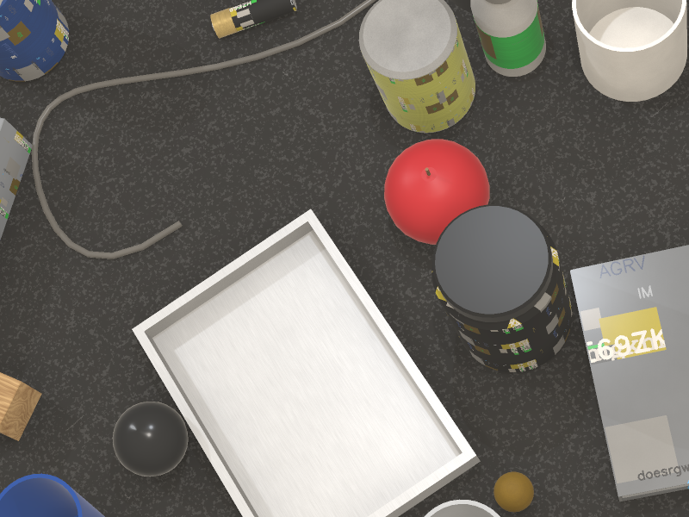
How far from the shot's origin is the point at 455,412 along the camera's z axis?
1.165m

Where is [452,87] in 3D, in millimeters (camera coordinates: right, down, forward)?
(82, -130, 1182)

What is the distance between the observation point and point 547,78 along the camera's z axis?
1.234 meters

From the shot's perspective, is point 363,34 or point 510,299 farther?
point 363,34

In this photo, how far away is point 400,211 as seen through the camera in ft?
3.806

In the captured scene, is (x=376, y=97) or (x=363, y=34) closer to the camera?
(x=363, y=34)

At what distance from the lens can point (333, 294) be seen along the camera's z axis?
3.976 ft

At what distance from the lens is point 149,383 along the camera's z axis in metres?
1.224

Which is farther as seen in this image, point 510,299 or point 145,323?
point 145,323

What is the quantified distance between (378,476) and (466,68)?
1.042ft

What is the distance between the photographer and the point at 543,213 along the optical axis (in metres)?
1.199

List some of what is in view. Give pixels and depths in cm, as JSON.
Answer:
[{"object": "can", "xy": [418, 63], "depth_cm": 114.0}]

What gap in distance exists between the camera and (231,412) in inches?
47.21

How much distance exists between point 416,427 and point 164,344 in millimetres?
215

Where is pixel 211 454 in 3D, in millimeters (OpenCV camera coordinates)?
(-100, 148, 1171)

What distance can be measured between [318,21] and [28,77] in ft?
0.828

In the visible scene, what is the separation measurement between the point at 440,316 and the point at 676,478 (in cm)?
21.7

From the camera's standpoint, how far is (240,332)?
1.218 meters
